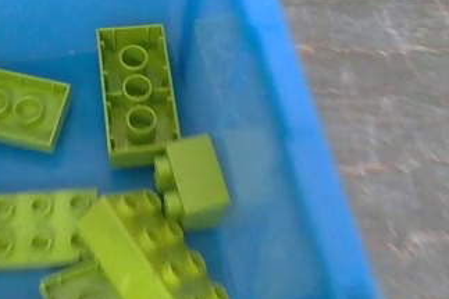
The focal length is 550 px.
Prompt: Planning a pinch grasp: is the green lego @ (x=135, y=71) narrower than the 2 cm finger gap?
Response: No

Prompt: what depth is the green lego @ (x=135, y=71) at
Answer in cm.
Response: Roughly 24.6 cm

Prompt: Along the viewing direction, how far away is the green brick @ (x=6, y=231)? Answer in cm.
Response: Roughly 22.7 cm

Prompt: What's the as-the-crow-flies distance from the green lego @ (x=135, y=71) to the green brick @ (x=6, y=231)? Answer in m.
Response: Roughly 0.090 m

